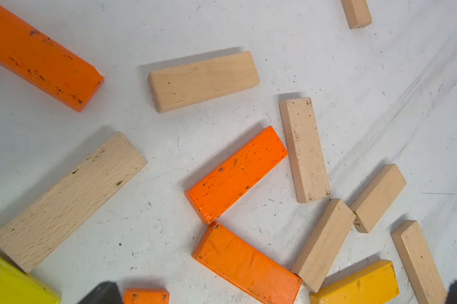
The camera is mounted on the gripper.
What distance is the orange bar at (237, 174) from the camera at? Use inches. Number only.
10.7
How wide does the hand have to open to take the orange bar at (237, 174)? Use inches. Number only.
1.1
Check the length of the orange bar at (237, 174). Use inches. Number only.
3.5
